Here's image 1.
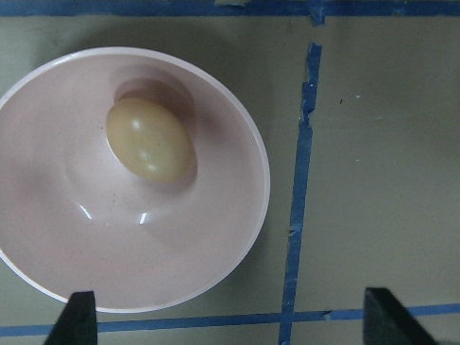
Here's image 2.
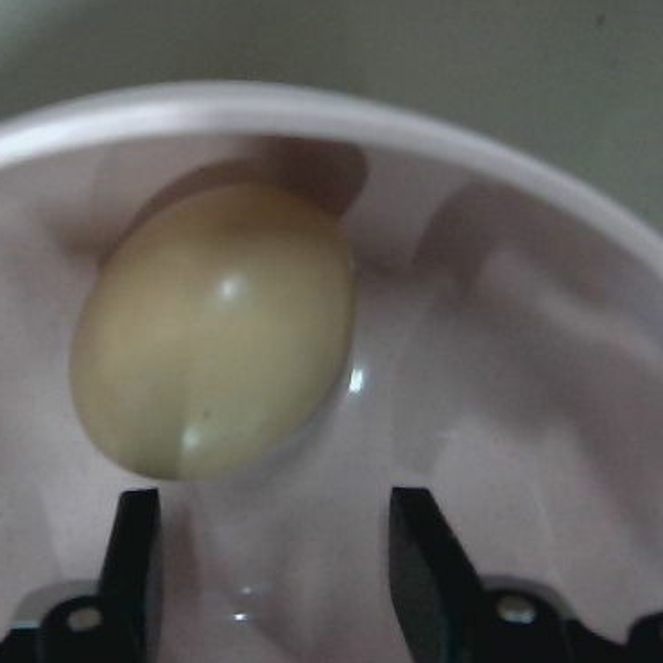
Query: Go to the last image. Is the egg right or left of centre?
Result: left
